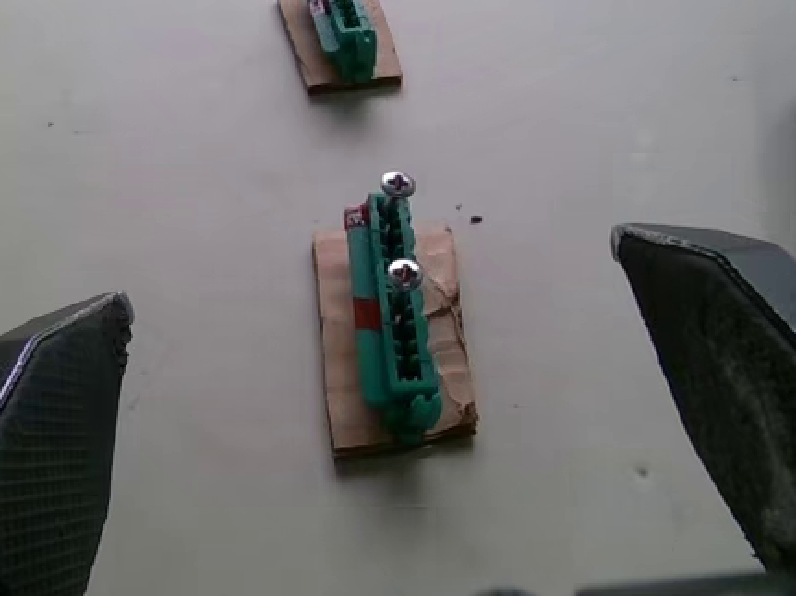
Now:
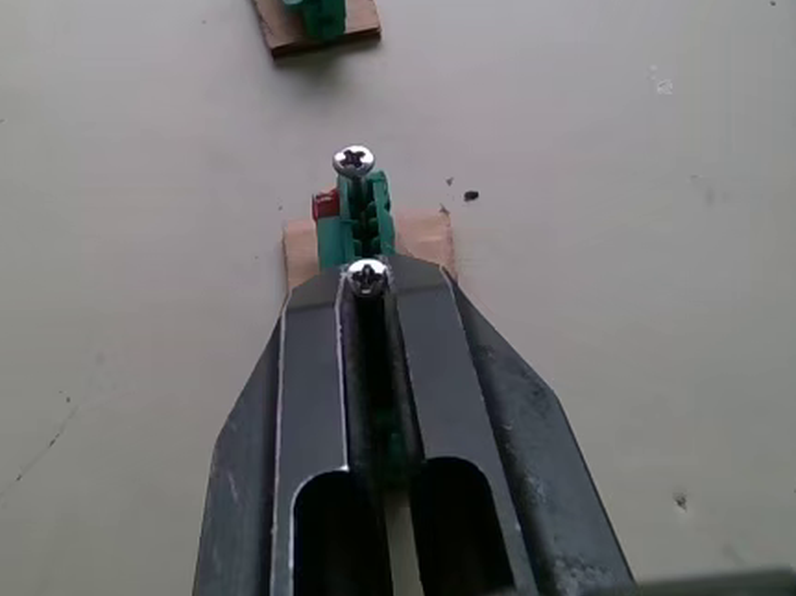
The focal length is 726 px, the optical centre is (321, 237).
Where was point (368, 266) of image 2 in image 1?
[406, 265]
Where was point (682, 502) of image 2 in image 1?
[644, 473]
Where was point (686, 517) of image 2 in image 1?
[646, 486]
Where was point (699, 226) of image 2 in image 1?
hidden
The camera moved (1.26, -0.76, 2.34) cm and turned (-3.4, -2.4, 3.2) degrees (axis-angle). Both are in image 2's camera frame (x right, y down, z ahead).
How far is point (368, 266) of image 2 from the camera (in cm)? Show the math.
Same point in image 1: (406, 265)
Lens distortion: small
Corrected for the turn = (406, 265) rotated by (3.4, 2.4, -3.2) degrees = (437, 216)
Disparity in x = 437 − 368 = 69 px
Pixels from centre = 437 − 321 = 116 px
Depth = (focal length × move right − pixels from centre × move ahead) ÷ disparity = (726 × 1.26 − 116 × 2.34) ÷ 69 = (914.76 − 271.44) ÷ 69 = 643.32 ÷ 69 = 9.3 cm
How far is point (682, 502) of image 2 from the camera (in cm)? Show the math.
Same point in image 1: (644, 473)
Lens distortion: small
Corrected for the turn = (644, 473) rotated by (3.4, 2.4, -3.2) degrees = (687, 411)
Disparity in y = 411 − 502 = -91 px
Pixels from centre = 411 − 237 = 174 px
Depth = (focal length × move down − pixels from centre × move ahead) ÷ disparity = (726 × (-0.76) − 174 × 2.34) ÷ (-91) = (-551.76 − 407.16) ÷ (-91) = -958.92 ÷ (-91) = 10.5 cm
